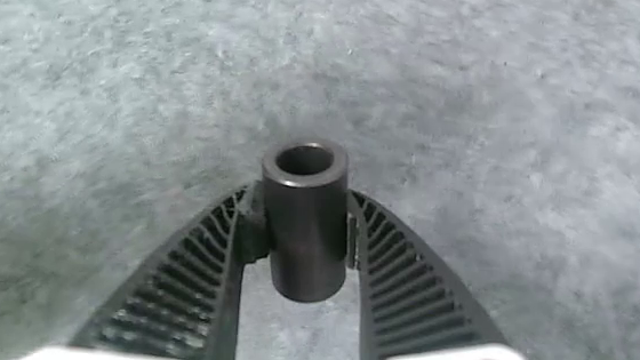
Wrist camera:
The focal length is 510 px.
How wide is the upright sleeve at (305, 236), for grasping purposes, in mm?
26

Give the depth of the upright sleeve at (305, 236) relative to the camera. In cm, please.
12.1

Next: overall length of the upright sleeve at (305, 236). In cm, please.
4.0

